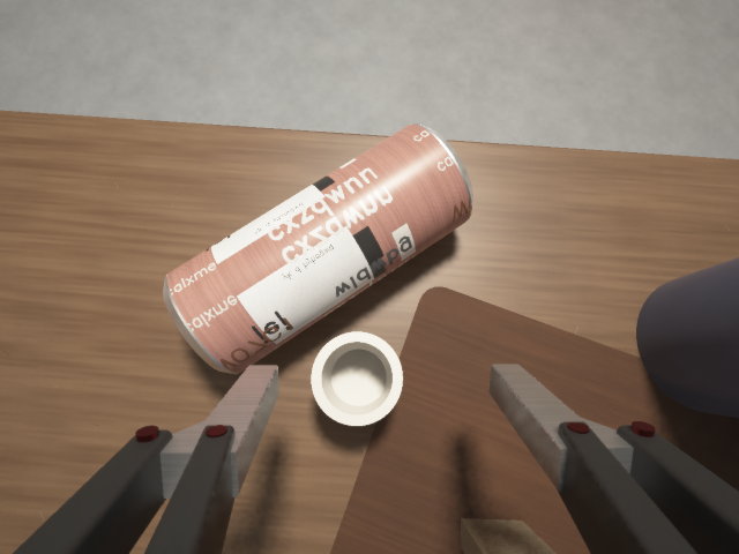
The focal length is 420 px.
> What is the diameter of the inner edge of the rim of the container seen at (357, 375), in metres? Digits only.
0.03
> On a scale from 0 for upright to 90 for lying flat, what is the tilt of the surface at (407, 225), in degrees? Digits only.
48
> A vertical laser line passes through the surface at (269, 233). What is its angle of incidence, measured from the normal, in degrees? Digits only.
21
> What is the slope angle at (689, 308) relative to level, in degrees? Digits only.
89
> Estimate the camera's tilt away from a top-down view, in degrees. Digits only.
13
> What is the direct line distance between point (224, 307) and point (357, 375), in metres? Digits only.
0.07
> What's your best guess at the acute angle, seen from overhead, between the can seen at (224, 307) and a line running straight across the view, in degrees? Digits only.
34
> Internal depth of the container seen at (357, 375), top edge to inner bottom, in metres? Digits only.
0.03
